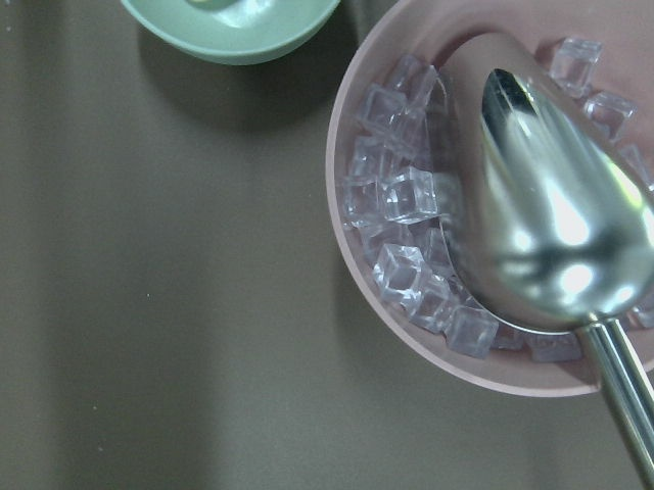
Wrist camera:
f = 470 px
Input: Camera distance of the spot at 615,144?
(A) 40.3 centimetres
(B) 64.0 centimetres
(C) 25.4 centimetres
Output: C
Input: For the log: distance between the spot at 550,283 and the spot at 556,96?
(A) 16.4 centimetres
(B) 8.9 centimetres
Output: B
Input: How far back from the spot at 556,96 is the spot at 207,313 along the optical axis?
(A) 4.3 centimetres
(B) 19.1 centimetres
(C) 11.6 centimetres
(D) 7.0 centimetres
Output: D
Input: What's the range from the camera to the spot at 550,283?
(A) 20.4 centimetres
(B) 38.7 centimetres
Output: A
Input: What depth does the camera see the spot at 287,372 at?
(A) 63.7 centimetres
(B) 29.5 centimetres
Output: B
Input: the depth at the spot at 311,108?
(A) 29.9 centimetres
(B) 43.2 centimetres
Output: A
